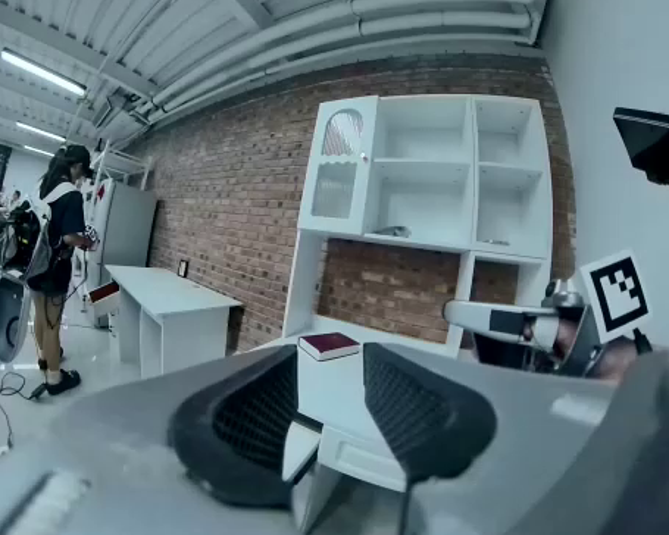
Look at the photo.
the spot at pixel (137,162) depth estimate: 6.5 feet
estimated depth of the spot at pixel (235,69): 4.0 feet
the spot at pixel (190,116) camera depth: 5.9 feet
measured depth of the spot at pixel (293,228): 4.3 feet
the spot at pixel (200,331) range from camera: 3.9 feet
